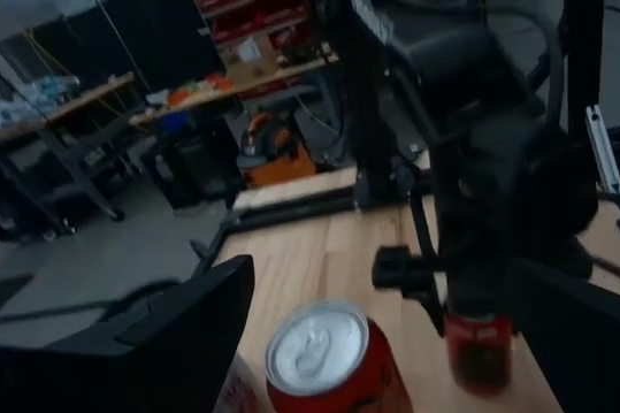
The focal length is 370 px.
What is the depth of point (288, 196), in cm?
87.7
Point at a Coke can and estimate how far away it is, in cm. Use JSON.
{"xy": [479, 334], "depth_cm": 33.5}
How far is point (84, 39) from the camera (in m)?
4.057
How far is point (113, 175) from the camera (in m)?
3.638
